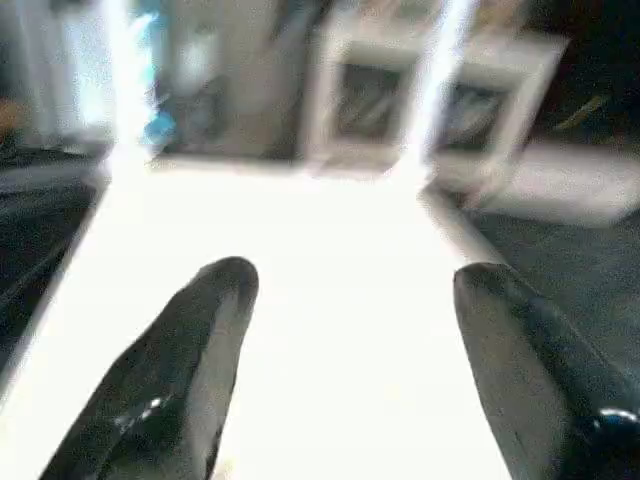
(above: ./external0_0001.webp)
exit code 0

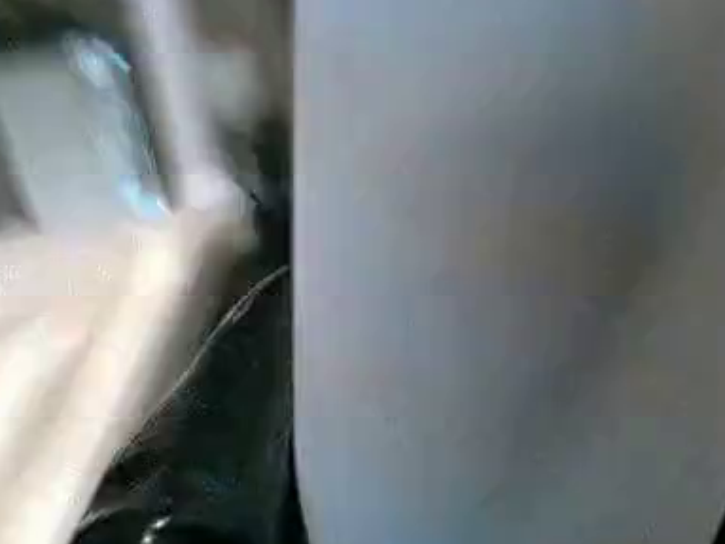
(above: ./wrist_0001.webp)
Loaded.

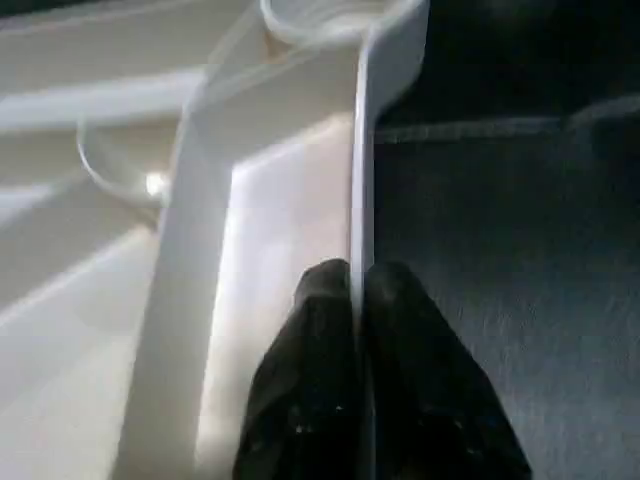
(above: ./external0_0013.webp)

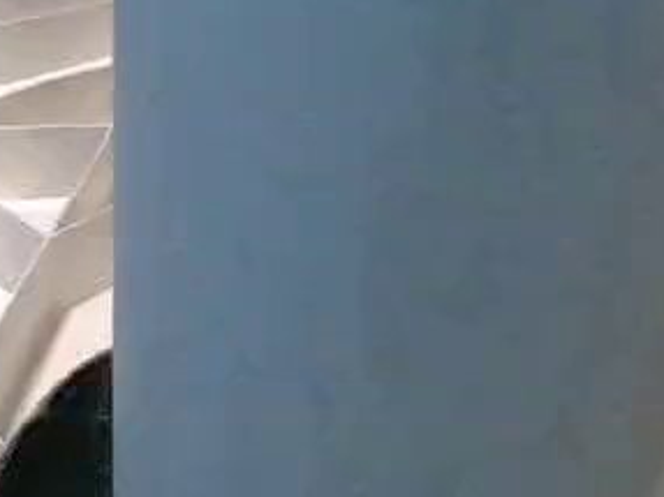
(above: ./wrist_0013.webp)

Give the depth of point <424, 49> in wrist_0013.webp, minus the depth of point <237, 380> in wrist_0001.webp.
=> -2.5 cm
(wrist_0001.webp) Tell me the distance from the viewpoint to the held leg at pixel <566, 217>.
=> Approx. 5.1 cm
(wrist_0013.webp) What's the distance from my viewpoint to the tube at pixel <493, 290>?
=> Approx. 5.6 cm
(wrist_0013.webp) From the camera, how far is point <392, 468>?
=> Approx. 6.0 cm
